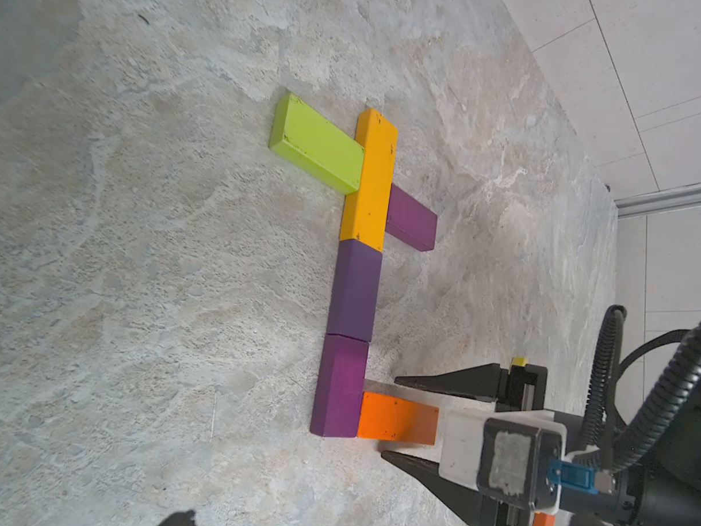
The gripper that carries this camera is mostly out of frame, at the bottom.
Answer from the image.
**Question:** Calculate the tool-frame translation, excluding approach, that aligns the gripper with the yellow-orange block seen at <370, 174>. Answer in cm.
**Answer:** Left by 0.9 cm and up by 4.5 cm.

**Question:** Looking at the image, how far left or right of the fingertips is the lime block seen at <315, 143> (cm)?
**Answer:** Left by 4.1 cm.

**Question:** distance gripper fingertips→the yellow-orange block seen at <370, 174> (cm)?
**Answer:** About 21.6 cm.

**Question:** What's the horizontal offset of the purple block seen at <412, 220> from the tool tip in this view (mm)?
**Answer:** Right by 22 mm.

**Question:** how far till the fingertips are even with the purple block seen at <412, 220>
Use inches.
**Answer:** About 9.1 in.

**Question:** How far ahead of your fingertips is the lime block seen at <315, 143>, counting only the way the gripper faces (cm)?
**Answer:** About 18.6 cm.

